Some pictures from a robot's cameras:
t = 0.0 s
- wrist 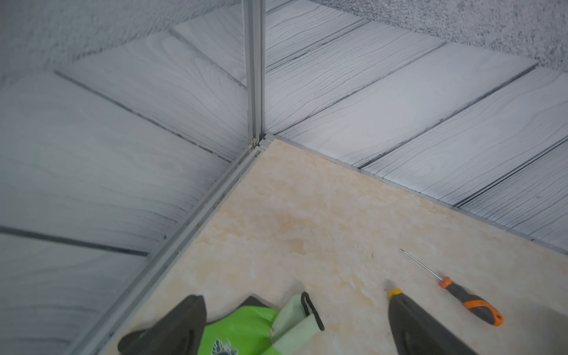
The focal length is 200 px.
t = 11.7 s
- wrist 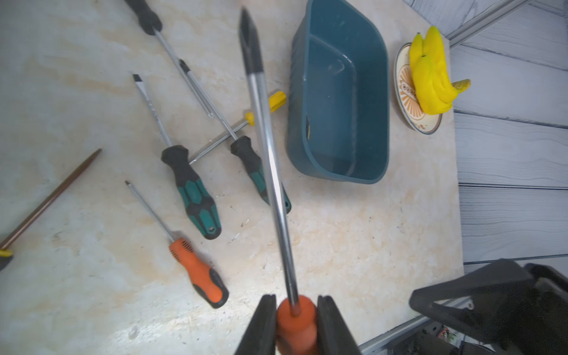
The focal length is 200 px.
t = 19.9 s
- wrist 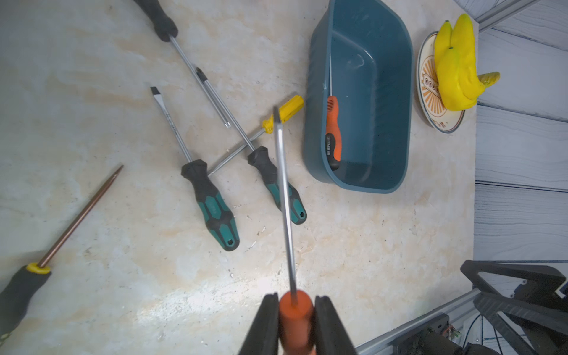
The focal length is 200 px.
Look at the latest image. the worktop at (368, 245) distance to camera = 359 mm
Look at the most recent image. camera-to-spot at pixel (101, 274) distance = 187 mm
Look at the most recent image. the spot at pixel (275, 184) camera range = 243 mm
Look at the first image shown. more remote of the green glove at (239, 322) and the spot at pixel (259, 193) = the spot at pixel (259, 193)
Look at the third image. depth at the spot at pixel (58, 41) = 172 mm
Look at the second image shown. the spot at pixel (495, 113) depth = 550 mm
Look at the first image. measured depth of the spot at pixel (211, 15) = 296 mm
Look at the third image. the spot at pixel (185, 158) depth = 220 mm
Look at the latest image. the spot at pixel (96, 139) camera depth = 184 mm
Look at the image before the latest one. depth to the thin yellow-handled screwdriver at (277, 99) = 276 mm
